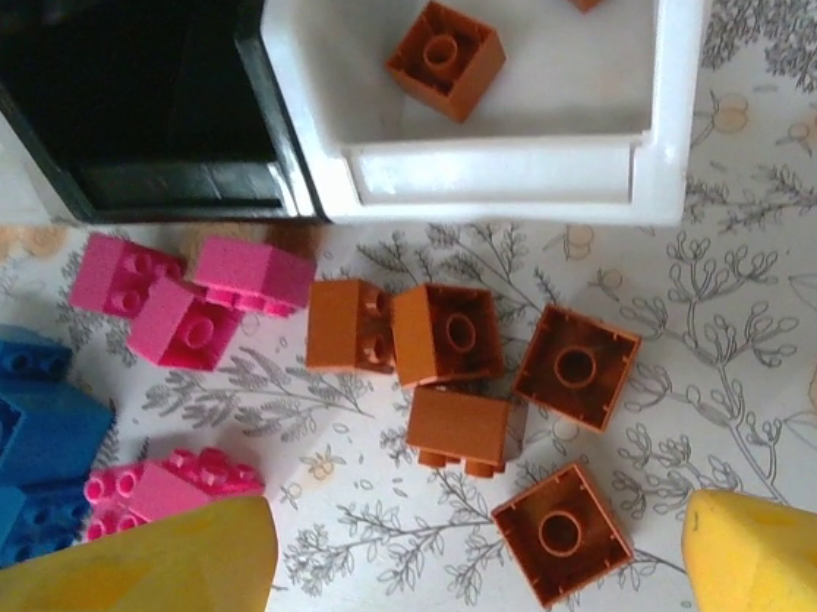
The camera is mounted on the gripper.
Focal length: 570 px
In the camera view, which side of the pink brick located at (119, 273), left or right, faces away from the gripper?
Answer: left
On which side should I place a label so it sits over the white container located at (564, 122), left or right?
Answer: right
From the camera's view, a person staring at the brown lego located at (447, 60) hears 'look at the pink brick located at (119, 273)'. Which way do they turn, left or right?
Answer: left
